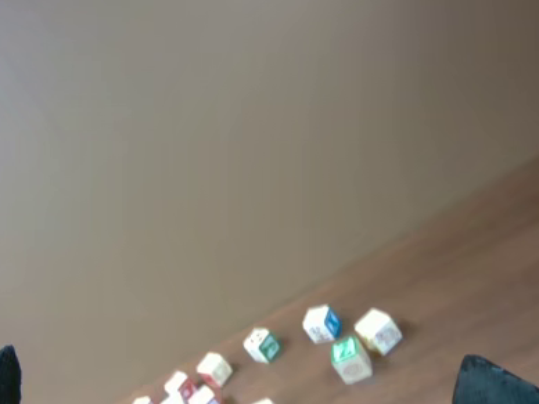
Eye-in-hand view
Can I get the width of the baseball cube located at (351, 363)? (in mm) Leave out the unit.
35
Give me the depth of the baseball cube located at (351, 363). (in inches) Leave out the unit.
17.9
